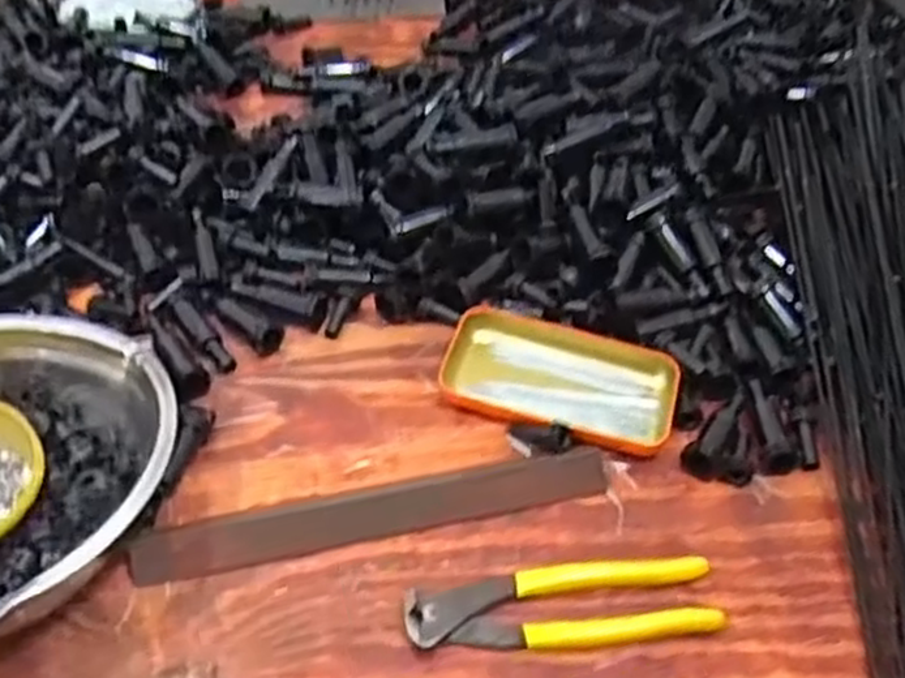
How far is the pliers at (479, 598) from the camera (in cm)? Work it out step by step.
Edges: (409, 640), (720, 610)
Physical size parallel to the image plane ≈ 16.2 cm
Size in pixels = sqrt((720 - 409)^2 + (640 - 610)^2) = 312 px
Focal length ≈ 910 px
Depth = focal length * physical size / size in pixels = 910 * 16.2 / 312 = 47.2 cm
